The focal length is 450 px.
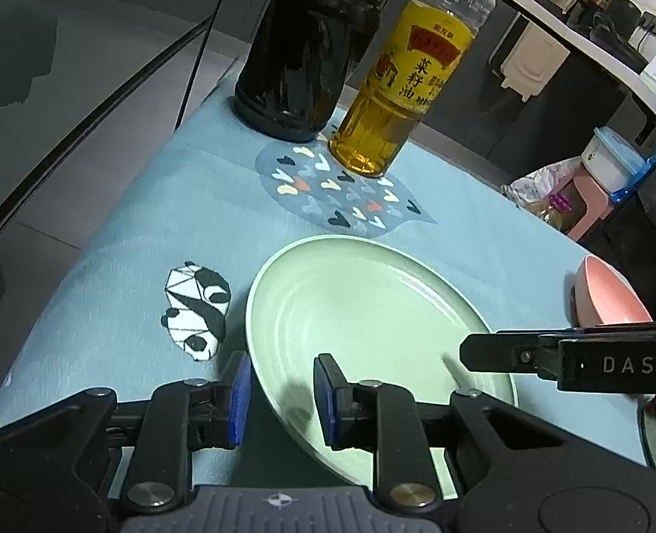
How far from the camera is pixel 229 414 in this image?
10.2 centimetres

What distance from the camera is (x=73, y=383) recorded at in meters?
0.15

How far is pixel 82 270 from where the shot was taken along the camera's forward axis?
19.0 centimetres

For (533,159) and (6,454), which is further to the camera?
(533,159)

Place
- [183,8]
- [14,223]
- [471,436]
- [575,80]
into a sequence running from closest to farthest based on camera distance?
[471,436] → [14,223] → [183,8] → [575,80]

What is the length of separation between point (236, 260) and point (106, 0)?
10.76 inches

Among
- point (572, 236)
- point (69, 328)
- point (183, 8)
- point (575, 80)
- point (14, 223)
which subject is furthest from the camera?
point (575, 80)

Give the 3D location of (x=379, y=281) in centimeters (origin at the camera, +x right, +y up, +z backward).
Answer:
(2.8, -0.8, -23.9)

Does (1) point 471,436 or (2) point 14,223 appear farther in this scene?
(2) point 14,223

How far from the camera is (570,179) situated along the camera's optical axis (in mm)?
1310

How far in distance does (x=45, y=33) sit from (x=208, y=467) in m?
0.29

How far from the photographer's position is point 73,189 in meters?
0.44

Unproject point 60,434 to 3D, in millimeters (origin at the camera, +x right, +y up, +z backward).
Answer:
(-54, -35, -76)

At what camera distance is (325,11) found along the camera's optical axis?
0.27 meters

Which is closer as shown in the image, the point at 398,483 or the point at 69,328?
the point at 398,483

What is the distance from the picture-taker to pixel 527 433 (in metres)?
0.08

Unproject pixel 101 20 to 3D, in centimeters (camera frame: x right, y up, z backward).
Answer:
(-19.3, 21.8, -31.5)

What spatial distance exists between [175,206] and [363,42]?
18.0 cm

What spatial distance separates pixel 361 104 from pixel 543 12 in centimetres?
146.0

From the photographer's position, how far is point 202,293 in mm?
212

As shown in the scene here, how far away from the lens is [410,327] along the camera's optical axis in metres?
0.23

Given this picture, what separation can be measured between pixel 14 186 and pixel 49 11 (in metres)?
0.15

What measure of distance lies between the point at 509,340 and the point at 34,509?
0.19m
